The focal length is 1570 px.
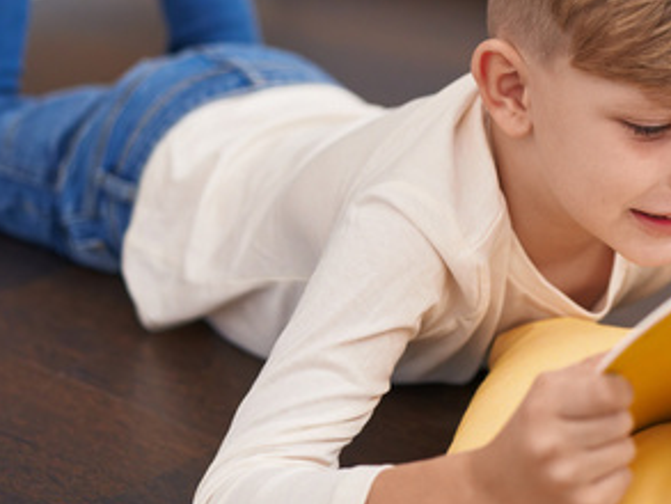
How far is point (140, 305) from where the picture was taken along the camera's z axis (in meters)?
1.26

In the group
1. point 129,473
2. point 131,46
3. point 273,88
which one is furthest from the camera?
point 131,46

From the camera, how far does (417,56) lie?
6.80 ft

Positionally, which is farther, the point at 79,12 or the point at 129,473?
the point at 79,12

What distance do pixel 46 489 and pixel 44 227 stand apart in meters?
0.43

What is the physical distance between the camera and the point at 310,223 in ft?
3.52

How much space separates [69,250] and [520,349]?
0.58 metres

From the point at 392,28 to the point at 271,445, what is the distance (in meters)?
1.44

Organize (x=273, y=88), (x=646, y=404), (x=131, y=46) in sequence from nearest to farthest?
1. (x=646, y=404)
2. (x=273, y=88)
3. (x=131, y=46)

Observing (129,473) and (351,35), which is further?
(351,35)

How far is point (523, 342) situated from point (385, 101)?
0.93m

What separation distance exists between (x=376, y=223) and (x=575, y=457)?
239 mm

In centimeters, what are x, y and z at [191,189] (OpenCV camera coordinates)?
(-11, -5, 125)

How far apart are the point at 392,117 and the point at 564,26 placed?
25cm

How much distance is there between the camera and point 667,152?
832 mm

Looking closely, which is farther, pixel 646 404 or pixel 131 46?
pixel 131 46

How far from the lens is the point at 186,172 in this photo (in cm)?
125

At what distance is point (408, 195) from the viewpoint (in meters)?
0.94

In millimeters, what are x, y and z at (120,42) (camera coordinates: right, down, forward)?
(-295, -289, 2187)

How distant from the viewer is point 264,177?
120 centimetres

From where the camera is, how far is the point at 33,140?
55.7 inches

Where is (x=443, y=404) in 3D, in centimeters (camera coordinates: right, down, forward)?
(8, 11, 114)

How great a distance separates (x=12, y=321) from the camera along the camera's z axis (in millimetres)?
1321
